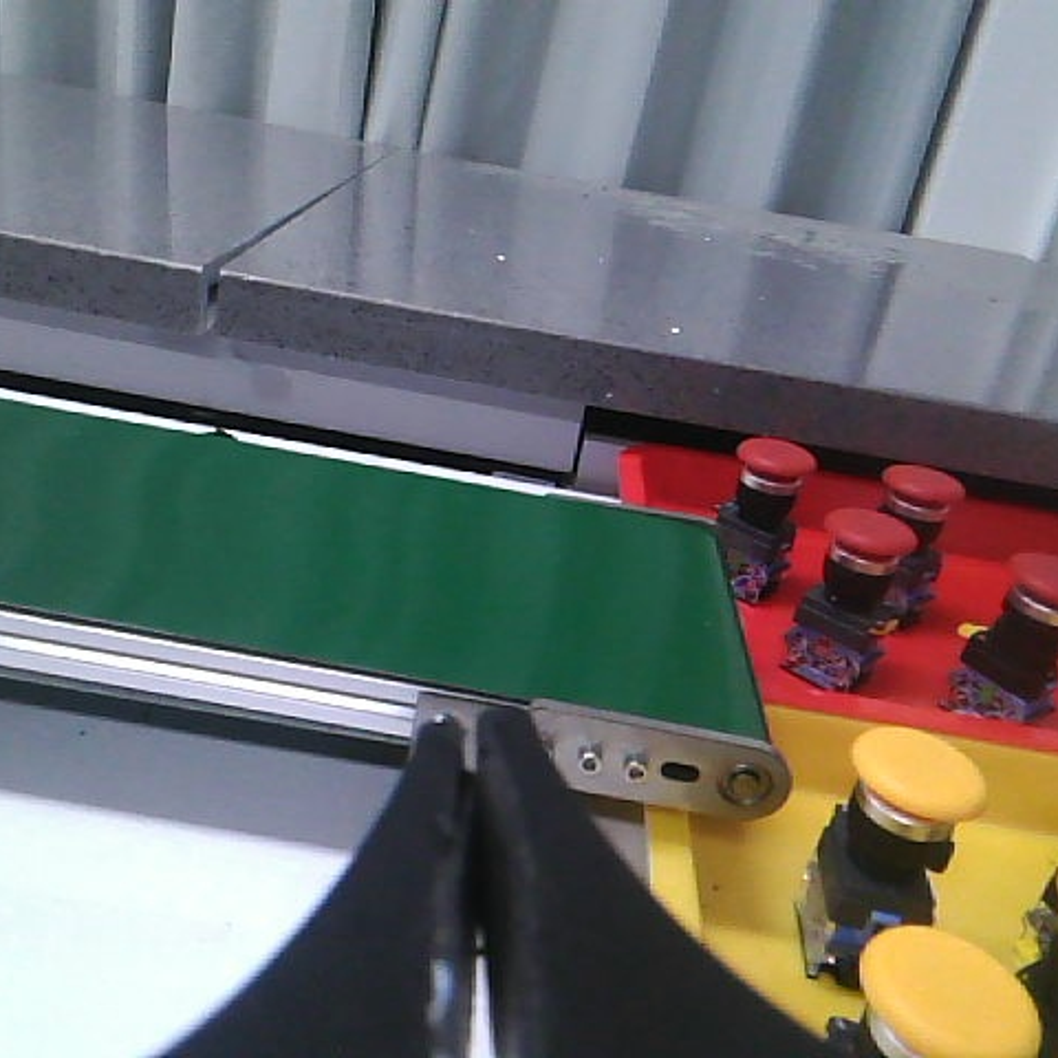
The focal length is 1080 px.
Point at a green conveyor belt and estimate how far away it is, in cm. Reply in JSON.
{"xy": [223, 541], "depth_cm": 38.9}
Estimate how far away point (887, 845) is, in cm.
31.4
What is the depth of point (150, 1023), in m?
0.29
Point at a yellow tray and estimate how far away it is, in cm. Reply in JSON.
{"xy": [724, 876], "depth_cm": 36.9}
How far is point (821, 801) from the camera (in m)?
0.42
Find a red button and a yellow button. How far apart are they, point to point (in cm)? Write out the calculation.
Red button: at (1048, 578), depth ≈ 44.1 cm
Yellow button: at (948, 1001), depth ≈ 23.7 cm
Offset across the image ≈ 15.2 cm
Depth offset = 44.1 − 23.7 = 20.4 cm
Straight-line distance = √(offset across the image² + depth offset²) = √(15.2² + 20.4²) = 25.4 cm
